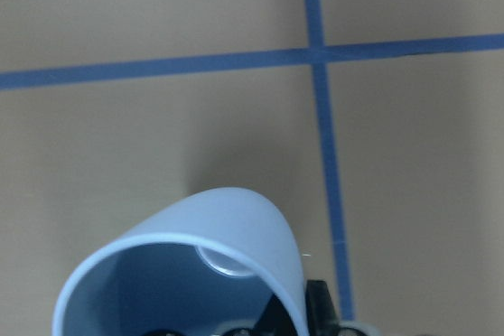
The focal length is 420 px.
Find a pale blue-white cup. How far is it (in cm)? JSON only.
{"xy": [197, 272], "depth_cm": 22.7}
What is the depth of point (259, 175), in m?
0.261
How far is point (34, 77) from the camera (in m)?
0.242
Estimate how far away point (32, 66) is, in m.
0.241
